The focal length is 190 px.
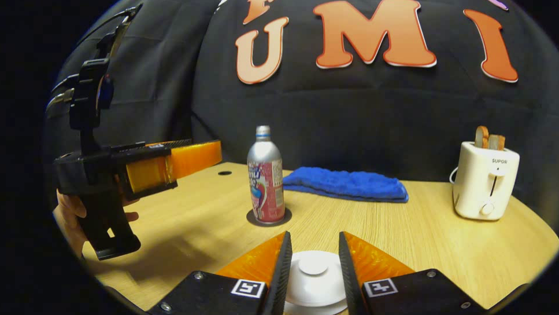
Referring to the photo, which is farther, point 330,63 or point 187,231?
point 330,63

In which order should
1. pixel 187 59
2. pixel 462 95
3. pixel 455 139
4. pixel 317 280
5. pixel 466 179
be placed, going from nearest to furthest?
pixel 317 280, pixel 466 179, pixel 462 95, pixel 455 139, pixel 187 59

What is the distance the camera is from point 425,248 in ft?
0.607

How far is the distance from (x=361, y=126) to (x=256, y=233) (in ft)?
1.417

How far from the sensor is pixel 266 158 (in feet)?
0.982

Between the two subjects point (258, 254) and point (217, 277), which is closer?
point (217, 277)

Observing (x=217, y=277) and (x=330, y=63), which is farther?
(x=330, y=63)

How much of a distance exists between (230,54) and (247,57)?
141 mm

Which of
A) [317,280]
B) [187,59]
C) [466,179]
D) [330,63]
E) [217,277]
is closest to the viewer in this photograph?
[217,277]

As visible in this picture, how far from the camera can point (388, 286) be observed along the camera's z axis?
5.5 cm

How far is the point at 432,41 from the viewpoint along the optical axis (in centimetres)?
26.7

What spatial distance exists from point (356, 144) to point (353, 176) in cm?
11.5

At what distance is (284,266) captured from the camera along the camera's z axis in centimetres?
10.1

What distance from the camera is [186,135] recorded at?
0.925m

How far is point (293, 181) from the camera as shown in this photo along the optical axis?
507 millimetres

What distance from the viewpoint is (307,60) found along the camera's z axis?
0.534 meters

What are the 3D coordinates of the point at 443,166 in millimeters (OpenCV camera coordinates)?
(471, 33, 378)

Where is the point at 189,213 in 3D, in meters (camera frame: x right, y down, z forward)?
(-0.215, 0.146, 0.376)

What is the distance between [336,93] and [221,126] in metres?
0.570

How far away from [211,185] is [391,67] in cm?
67.4

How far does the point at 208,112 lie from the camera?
34.95 inches

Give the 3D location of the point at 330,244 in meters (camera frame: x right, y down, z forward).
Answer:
(0.074, 0.156, 0.254)

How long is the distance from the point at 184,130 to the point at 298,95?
0.673 metres
